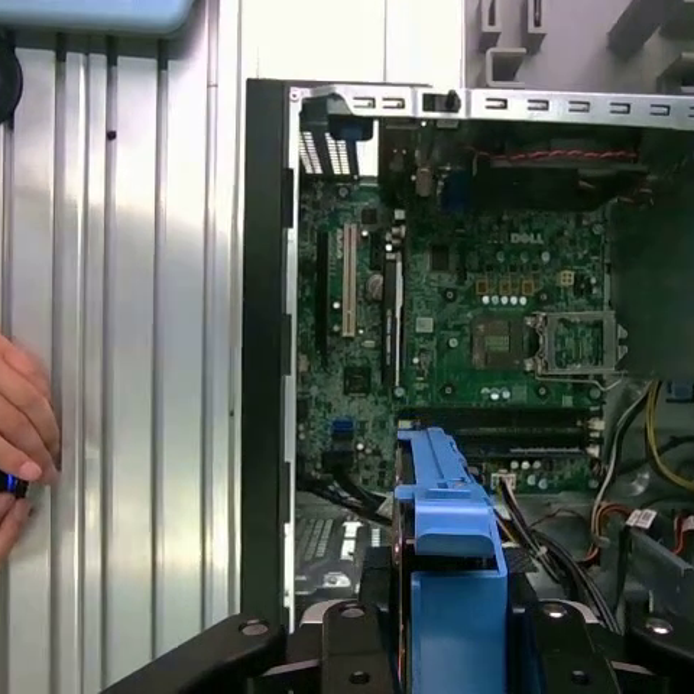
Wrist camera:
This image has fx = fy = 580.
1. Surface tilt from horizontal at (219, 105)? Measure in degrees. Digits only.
0
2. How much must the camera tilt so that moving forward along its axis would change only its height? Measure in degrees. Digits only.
4
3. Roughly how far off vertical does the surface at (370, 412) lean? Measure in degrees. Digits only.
88
